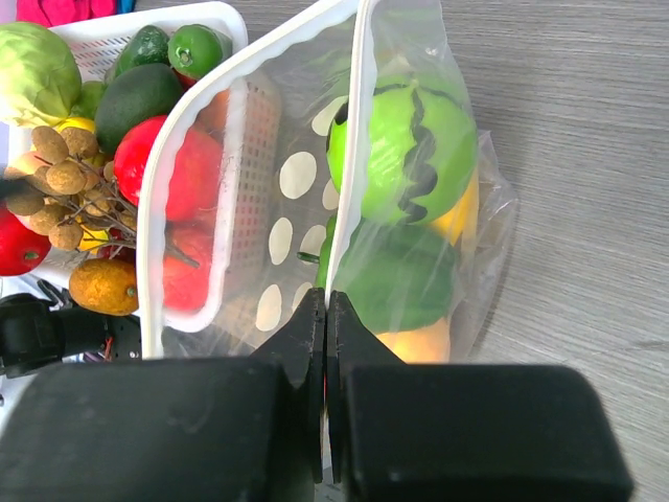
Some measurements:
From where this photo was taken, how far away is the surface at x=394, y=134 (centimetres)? 19.0 centimetres
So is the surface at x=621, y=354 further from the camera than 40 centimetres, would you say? No
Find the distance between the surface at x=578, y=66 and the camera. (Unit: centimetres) 29.0 centimetres
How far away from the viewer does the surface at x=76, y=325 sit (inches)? 20.0 inches
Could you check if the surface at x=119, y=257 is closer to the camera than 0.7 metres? Yes
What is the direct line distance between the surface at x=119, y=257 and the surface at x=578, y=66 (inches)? 14.9 inches
